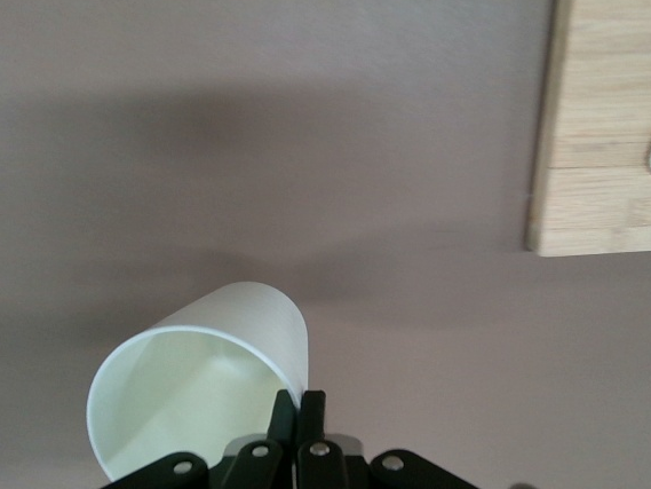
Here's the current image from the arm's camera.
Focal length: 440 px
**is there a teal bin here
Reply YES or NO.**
NO

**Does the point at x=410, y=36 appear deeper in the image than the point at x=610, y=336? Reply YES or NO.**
NO

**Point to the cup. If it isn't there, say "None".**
x=196, y=381

